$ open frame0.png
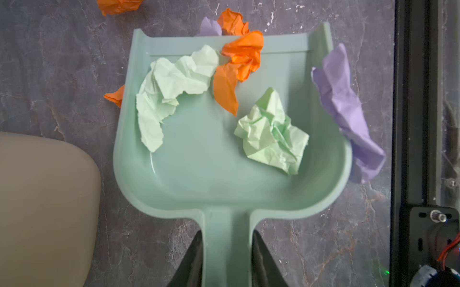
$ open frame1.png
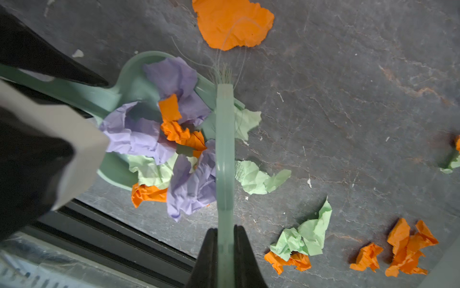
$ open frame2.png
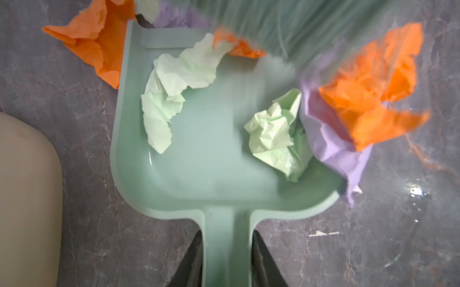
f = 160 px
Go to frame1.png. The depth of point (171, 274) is 24 cm.
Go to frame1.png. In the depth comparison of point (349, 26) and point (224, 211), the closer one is point (224, 211).
